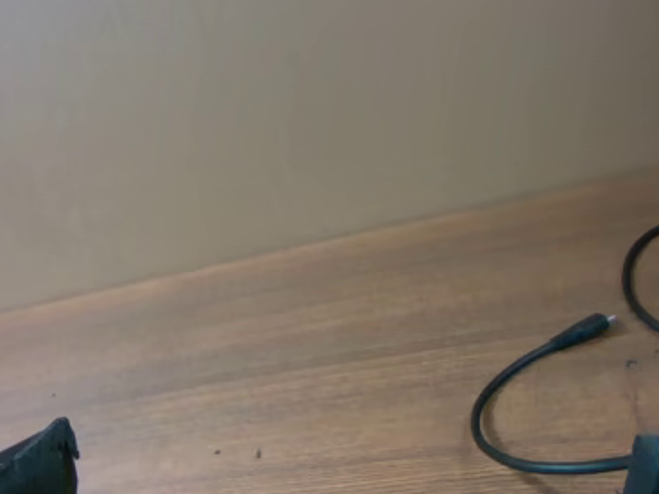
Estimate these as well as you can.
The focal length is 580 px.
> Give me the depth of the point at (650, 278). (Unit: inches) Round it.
approximately 16 in
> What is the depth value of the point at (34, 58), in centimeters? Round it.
approximately 61 cm
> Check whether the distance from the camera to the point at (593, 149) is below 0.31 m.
nope
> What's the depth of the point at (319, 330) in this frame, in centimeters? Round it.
approximately 49 cm
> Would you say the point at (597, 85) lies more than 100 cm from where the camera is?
nope
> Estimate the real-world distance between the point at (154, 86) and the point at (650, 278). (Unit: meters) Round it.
approximately 0.50 m
